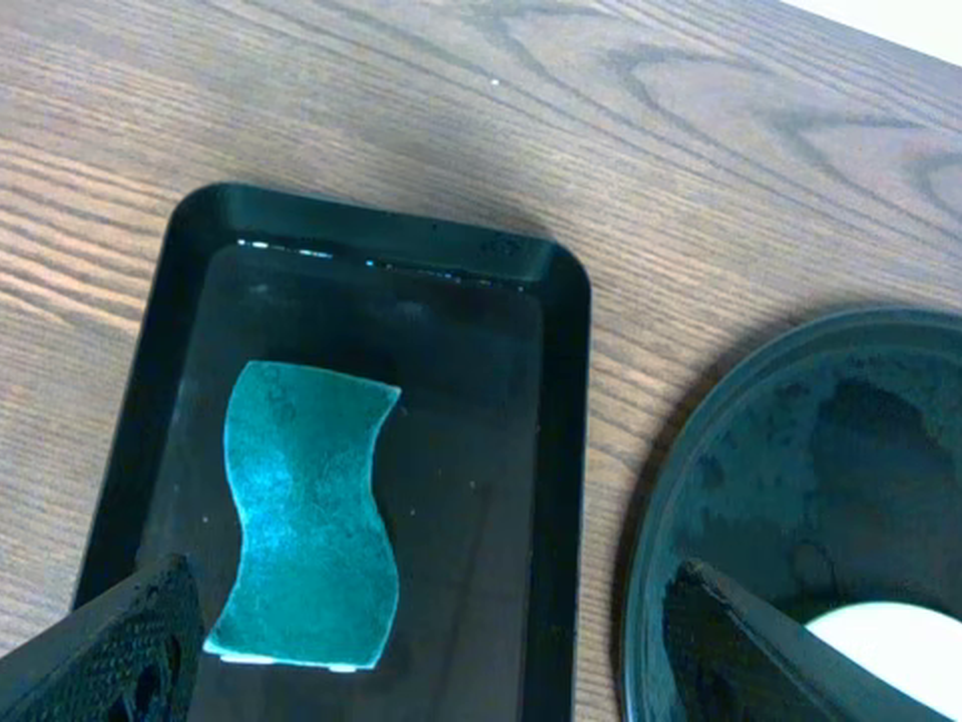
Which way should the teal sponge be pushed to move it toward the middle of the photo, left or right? right
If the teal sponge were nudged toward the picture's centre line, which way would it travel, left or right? right
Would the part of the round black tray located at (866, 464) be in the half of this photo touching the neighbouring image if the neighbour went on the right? yes
